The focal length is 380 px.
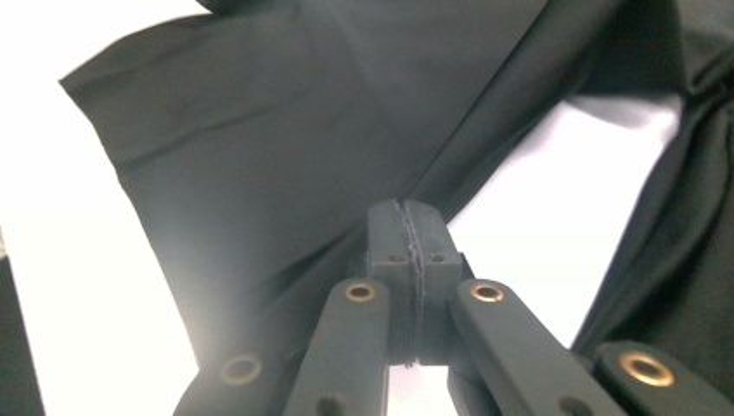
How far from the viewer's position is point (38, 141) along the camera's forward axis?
0.566 feet

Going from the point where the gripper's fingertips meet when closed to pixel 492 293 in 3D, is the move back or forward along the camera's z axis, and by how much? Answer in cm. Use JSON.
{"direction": "back", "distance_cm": 4.2}

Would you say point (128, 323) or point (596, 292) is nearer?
point (596, 292)

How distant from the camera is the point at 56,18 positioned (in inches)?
8.51

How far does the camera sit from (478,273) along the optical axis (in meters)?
0.109

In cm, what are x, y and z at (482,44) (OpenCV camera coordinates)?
(4.8, -6.7, 15.5)

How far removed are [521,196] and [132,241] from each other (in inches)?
5.14

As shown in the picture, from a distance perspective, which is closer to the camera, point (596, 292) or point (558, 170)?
point (596, 292)

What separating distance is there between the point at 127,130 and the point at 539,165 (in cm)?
16.6

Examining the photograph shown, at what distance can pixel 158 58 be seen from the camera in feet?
0.590

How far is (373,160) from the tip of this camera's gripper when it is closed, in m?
0.030

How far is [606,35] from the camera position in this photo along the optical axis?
13.0cm

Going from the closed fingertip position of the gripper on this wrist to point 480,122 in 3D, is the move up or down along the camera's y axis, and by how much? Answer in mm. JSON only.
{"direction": "up", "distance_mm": 35}

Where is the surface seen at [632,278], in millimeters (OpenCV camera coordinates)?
(80, 21, 112)

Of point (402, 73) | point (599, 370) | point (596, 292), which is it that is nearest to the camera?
point (599, 370)

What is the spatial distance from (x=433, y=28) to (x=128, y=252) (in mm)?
151

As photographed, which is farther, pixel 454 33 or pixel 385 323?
pixel 454 33

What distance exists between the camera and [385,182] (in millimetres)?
125

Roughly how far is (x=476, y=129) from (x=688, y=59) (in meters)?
0.078

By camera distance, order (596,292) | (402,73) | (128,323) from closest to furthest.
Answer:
(596,292)
(128,323)
(402,73)

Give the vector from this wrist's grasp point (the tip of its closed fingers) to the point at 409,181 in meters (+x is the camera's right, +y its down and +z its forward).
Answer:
(0.005, -0.015, 0.012)

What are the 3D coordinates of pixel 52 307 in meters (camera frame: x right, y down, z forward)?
(-0.113, 0.036, 0.134)

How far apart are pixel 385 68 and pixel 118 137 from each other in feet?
0.384

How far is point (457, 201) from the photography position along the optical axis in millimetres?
114

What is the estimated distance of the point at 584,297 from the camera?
107 mm

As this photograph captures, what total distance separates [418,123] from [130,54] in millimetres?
148

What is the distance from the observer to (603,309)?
92 millimetres
